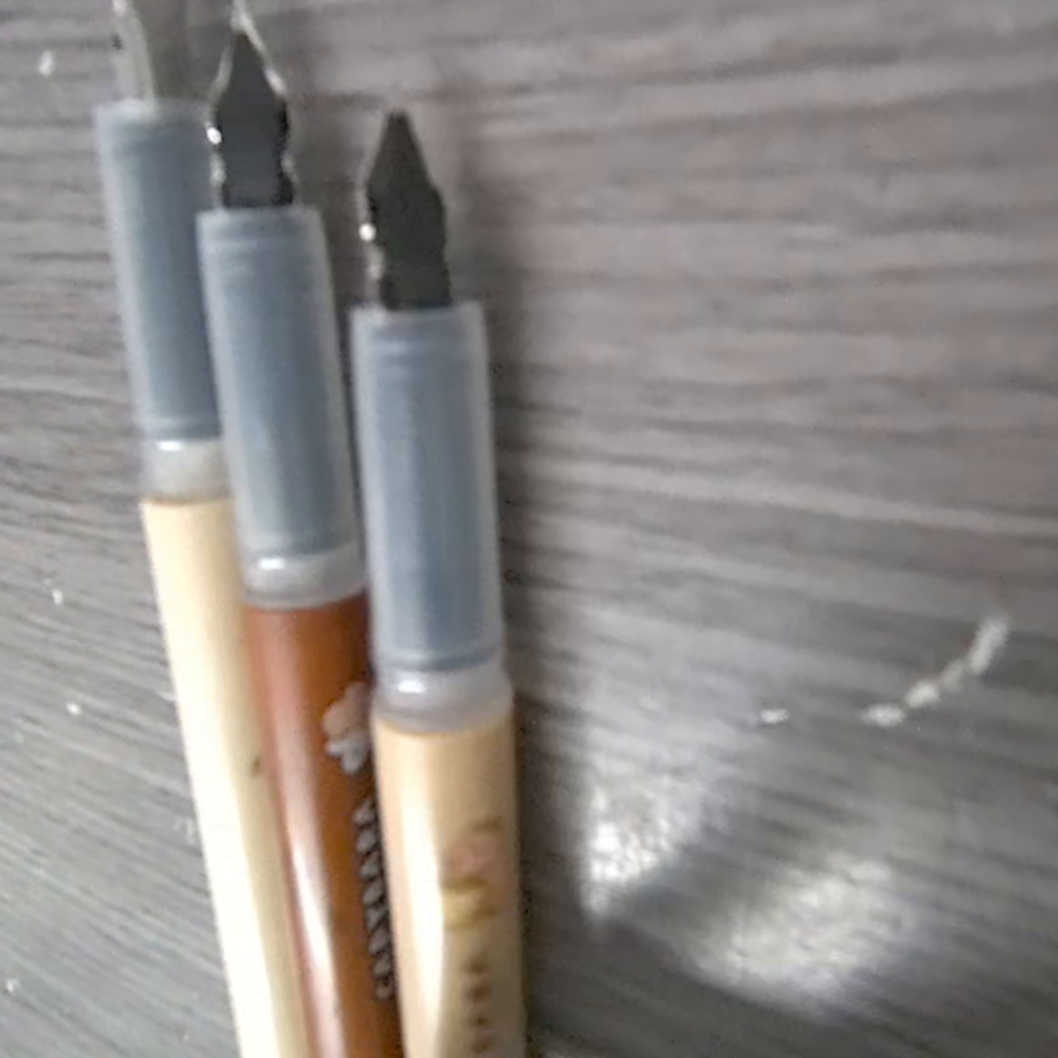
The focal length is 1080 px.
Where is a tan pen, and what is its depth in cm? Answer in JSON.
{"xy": [424, 379], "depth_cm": 8.4}
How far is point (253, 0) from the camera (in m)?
0.093
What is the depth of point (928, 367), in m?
0.069
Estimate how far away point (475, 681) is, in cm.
9.1
